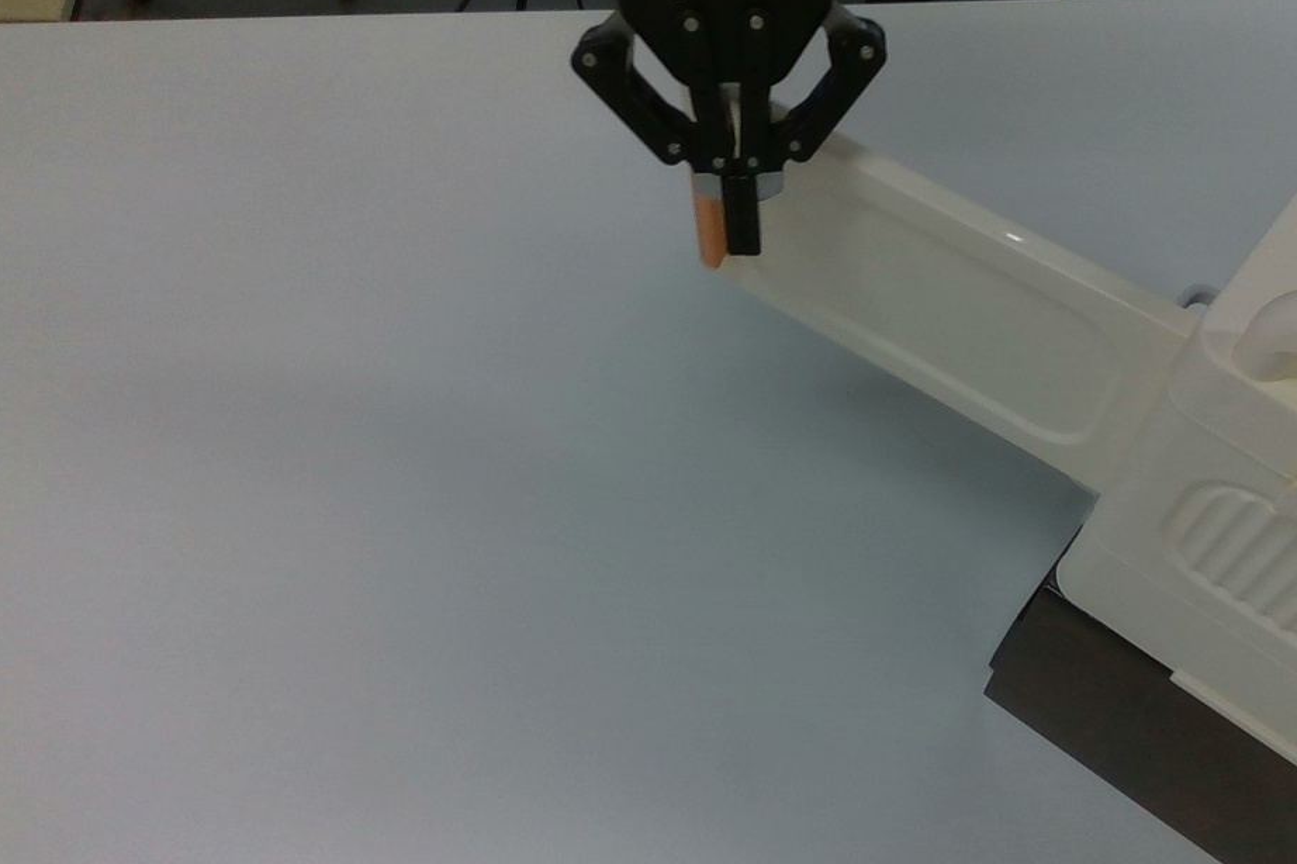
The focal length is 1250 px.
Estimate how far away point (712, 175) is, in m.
0.52
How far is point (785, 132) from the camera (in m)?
0.52
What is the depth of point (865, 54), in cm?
49.2
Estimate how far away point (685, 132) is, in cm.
52.1
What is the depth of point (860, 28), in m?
0.50
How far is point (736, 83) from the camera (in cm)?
50.9
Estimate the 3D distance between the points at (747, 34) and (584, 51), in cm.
6.7
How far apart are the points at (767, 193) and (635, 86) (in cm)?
7.0
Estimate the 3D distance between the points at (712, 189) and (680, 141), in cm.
2.6
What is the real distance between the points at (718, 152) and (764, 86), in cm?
3.6
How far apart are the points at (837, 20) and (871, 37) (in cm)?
1.5
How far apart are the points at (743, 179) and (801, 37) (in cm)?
6.4
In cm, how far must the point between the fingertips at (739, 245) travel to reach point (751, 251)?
1.3
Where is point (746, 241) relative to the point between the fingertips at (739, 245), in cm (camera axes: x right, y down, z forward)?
0.4, 0.1, -1.3
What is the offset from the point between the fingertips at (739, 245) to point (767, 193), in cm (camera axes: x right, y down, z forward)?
1.3, -1.8, -2.1
